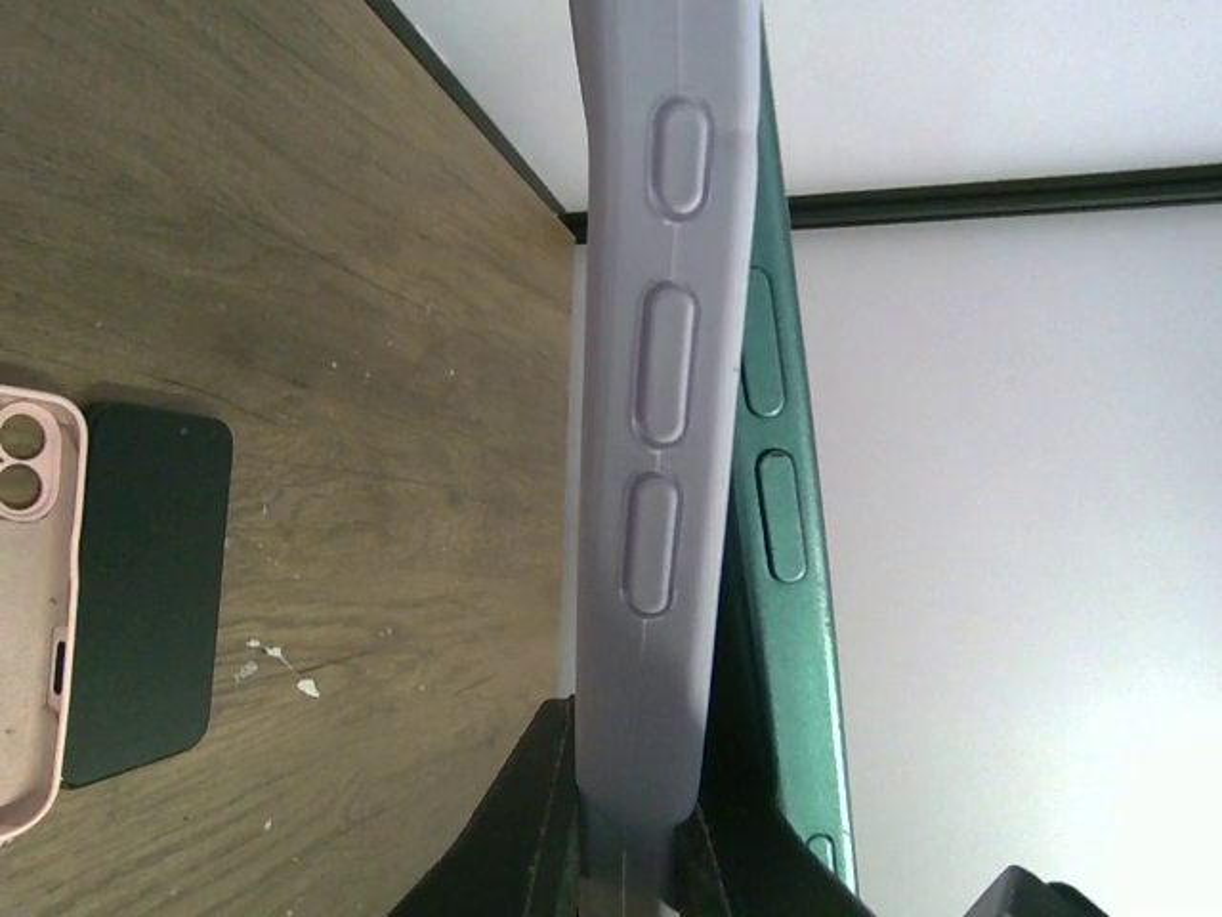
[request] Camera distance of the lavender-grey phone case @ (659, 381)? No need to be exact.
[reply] From the viewpoint of this photo, the lavender-grey phone case @ (659, 381) is 6cm away.
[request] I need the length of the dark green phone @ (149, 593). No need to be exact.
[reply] At its longest, the dark green phone @ (149, 593) measures roughly 15cm.
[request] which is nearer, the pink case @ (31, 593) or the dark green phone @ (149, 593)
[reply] Comparing how far the pink case @ (31, 593) and the dark green phone @ (149, 593) are from the camera, the nearer is the pink case.
